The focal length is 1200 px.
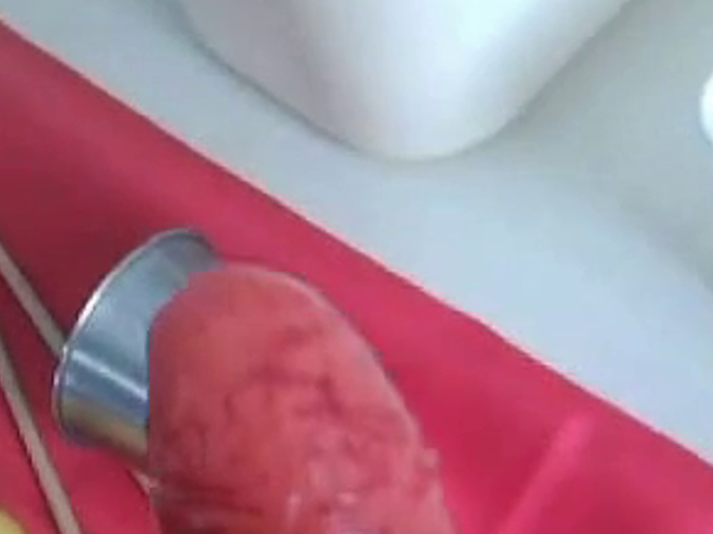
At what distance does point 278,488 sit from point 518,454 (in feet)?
0.893

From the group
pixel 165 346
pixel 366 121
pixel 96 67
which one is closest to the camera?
pixel 165 346

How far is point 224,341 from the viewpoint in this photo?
0.356 feet

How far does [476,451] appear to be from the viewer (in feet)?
1.207

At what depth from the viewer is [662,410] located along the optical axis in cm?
37.1

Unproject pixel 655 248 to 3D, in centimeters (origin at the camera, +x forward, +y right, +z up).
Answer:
(40.1, 9.8, 0.6)

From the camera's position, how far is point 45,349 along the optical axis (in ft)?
1.411

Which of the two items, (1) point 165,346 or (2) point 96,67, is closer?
(1) point 165,346

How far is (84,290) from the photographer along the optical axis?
43.9cm

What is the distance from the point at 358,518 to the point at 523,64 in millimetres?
331

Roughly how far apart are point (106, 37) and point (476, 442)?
0.250m

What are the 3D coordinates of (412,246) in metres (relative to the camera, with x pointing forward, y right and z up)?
(0.423, 0.020, 0.007)

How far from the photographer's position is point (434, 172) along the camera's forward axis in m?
0.436

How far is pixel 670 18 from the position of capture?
17.68 inches

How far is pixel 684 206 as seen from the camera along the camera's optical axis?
1.335 feet

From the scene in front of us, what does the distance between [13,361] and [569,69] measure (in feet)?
0.744

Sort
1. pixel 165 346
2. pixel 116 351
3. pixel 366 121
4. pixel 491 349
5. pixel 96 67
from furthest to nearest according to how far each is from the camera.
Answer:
pixel 96 67 > pixel 366 121 > pixel 491 349 > pixel 116 351 > pixel 165 346

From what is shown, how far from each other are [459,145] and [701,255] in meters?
0.091

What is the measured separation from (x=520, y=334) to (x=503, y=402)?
1.27 inches

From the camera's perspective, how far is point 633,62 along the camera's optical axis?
44.3 centimetres

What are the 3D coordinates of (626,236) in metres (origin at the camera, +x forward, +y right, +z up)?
(0.406, 0.090, 0.010)

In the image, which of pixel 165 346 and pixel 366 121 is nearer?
pixel 165 346

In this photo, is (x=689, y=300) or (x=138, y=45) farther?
(x=138, y=45)
